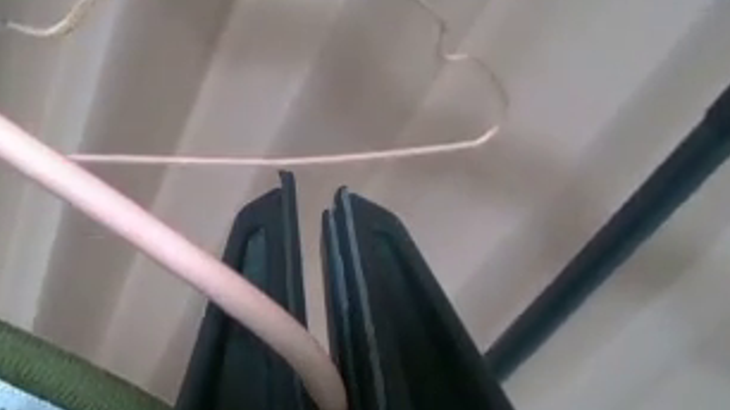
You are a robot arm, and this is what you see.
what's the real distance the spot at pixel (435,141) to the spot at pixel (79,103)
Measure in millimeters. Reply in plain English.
It comes to 345 mm.

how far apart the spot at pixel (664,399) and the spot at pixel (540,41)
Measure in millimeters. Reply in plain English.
I'd say 367 mm.

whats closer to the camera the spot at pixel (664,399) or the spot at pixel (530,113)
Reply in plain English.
That would be the spot at pixel (530,113).

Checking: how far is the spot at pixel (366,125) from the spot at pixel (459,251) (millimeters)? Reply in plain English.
Roughly 147 mm.

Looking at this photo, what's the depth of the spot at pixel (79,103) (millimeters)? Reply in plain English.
About 736 mm from the camera.

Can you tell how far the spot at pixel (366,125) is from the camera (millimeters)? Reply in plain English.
Approximately 675 mm.

